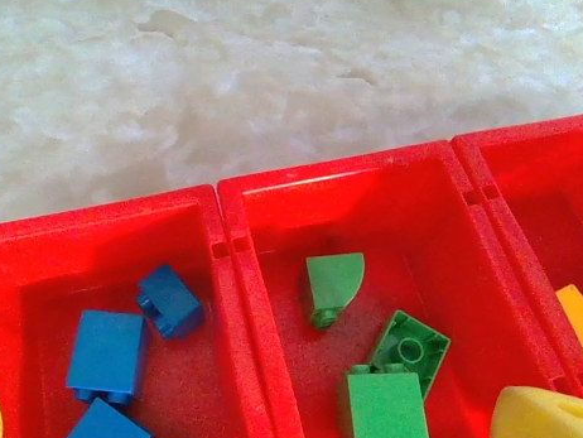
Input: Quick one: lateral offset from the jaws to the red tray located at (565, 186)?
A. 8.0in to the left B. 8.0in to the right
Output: B. 8.0in to the right
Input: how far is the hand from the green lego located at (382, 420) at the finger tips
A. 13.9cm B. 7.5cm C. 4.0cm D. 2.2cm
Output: A. 13.9cm
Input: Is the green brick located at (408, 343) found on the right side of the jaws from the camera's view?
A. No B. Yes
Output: B. Yes
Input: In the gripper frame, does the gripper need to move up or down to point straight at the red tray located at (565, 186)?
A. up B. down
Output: B. down
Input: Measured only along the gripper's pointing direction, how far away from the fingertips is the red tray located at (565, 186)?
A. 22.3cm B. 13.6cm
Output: A. 22.3cm
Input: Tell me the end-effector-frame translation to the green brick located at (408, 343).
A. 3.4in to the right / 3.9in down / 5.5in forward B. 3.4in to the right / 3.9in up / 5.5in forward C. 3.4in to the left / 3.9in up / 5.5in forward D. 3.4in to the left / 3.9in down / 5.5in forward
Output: A. 3.4in to the right / 3.9in down / 5.5in forward
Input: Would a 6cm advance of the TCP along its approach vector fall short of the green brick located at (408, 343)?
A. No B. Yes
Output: B. Yes
